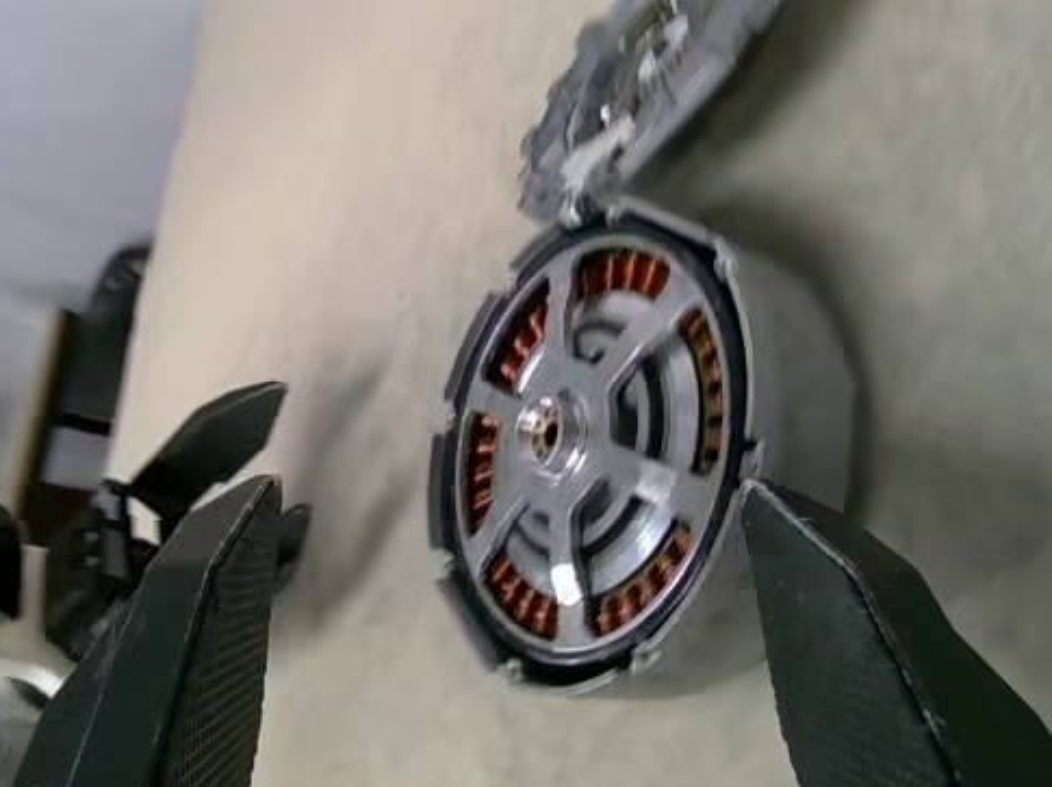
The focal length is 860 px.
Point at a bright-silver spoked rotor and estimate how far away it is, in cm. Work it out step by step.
Position in the image: (593, 452)
Edge pixels: (584, 659), (604, 232)
Span in pixels = sqrt((604 - 584)**2 + (659 - 232)**2) = 427 px
Physical span ~ 7.4 cm
Depth = focal length * physical span / span in pixels = 860 * 7.4 / 427 = 14.9 cm
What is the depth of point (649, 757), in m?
0.145
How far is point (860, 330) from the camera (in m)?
0.130
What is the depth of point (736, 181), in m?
0.162
